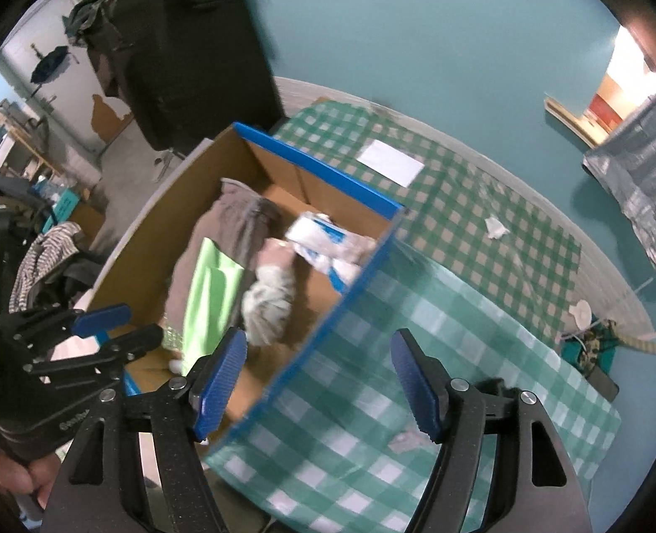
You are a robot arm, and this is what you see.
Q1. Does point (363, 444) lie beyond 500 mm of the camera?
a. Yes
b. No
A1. b

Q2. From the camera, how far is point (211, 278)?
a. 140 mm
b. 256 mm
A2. b

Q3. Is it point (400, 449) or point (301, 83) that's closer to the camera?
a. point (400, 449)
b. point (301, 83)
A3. a

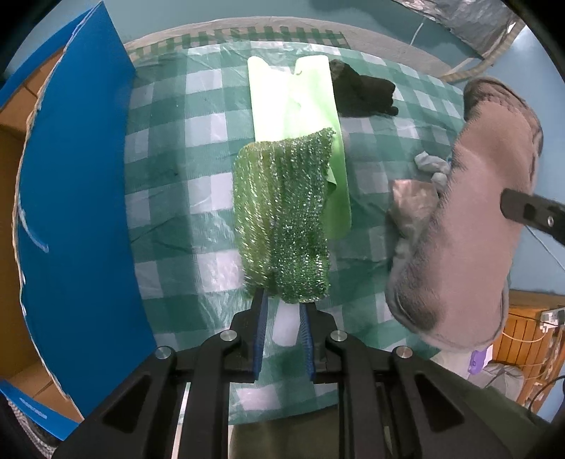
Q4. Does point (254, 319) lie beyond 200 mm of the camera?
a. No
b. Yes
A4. a

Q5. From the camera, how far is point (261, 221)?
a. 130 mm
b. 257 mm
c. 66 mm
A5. a

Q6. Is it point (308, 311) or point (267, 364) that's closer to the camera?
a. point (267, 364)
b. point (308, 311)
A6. b

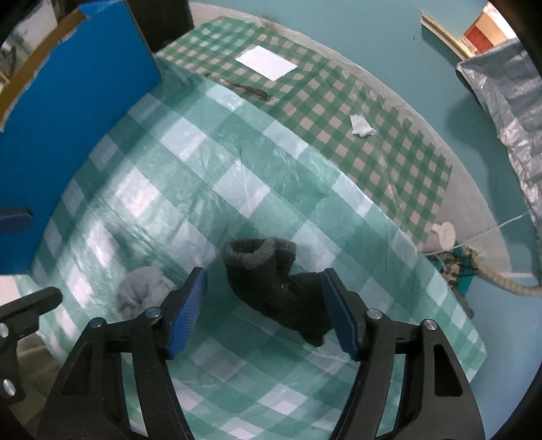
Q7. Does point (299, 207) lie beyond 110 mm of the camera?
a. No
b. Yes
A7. b

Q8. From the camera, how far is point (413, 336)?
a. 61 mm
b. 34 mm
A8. a

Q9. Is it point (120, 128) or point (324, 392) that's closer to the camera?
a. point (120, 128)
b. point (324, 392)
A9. b

